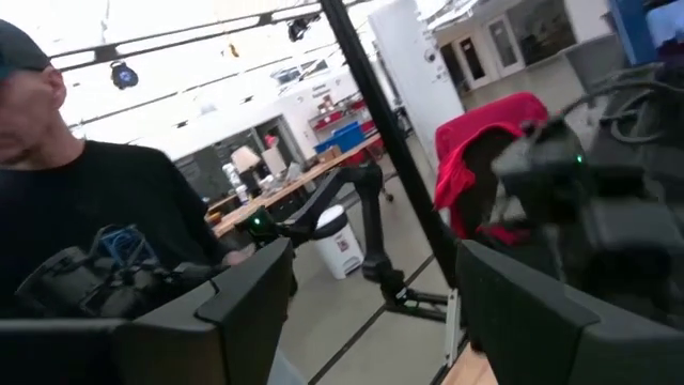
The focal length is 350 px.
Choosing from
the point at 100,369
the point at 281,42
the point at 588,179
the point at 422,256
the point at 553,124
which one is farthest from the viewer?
the point at 281,42

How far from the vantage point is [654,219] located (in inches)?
8.24

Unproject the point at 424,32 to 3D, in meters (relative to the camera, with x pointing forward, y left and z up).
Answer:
(4.165, -0.999, 1.942)

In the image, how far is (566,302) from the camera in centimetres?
6.7

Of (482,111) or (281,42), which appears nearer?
(482,111)

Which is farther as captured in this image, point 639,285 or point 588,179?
point 588,179

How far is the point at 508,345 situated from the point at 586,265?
210mm

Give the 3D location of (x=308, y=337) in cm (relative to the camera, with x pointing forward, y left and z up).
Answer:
(271.0, 26.4, -112.6)

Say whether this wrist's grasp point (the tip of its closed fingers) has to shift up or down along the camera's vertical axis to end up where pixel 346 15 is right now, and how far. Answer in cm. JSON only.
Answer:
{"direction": "up", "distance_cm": 33.2}

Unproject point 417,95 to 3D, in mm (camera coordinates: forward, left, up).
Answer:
(4334, -942, 1224)

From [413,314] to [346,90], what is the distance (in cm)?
470.5

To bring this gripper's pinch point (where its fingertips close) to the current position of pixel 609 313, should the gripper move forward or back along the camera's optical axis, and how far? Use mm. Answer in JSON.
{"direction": "back", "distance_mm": 47}

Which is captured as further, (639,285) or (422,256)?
(422,256)

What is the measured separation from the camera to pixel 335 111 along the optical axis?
5.157 metres

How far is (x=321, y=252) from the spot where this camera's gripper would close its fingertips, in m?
3.270

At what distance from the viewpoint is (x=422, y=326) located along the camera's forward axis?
220.9 cm

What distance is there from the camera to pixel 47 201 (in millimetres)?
567

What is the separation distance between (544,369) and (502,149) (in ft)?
5.376

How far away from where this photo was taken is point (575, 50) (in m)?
2.213

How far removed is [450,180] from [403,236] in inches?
80.46

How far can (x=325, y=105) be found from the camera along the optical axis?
5.124m

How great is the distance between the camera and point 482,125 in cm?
156.1

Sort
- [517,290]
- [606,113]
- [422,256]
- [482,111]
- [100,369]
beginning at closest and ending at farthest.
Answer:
[100,369] < [517,290] < [606,113] < [482,111] < [422,256]

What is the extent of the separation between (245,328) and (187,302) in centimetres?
1.2

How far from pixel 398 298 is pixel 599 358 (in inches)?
36.31

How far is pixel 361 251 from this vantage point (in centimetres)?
332.5

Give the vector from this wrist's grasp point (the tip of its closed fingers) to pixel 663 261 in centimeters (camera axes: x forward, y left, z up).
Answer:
(9.7, -18.2, -2.2)
